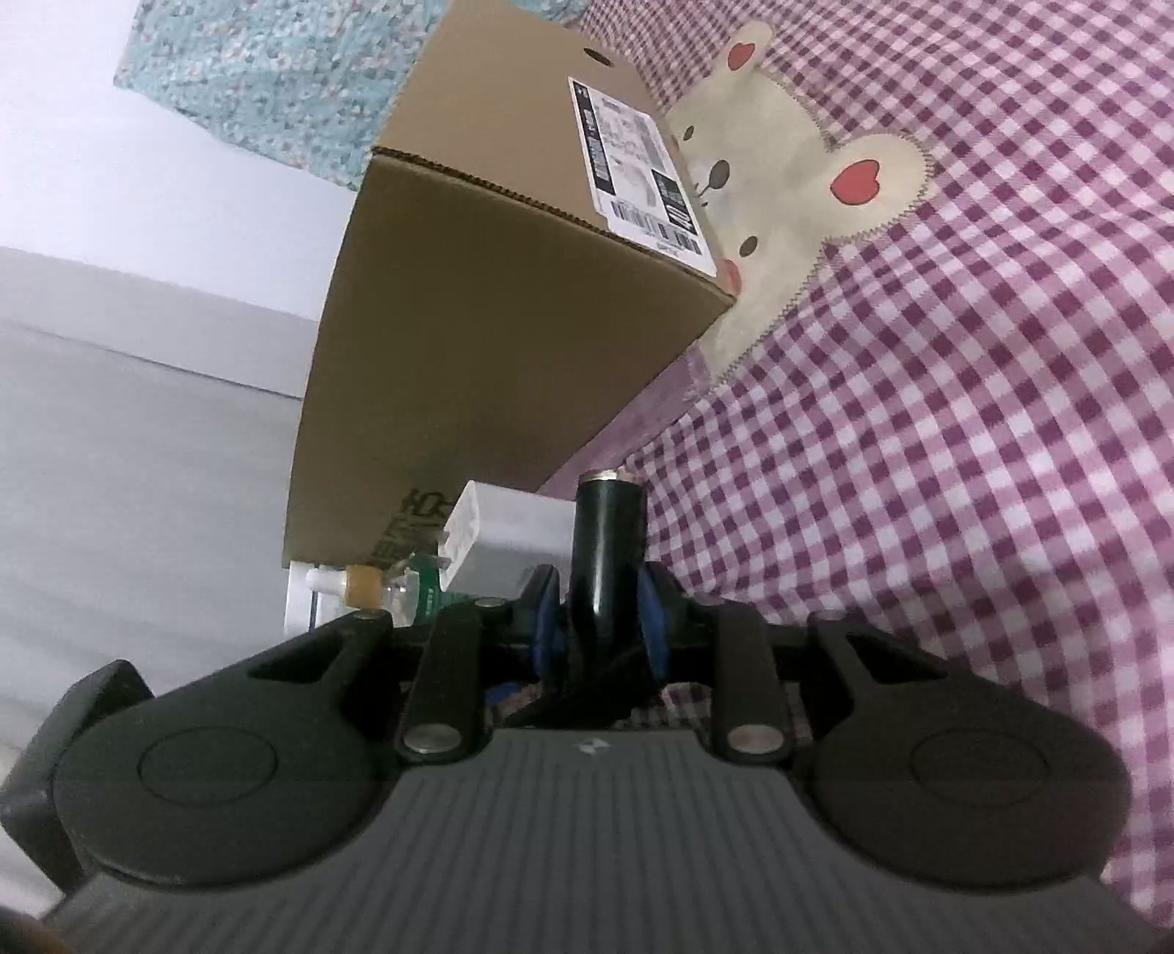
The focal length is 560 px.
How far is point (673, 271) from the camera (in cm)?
16.6
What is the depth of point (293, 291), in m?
1.157
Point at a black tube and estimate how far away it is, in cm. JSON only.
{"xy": [609, 501], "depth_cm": 13.9}
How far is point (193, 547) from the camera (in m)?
1.011
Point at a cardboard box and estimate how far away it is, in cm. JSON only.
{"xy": [491, 323], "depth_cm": 17.9}
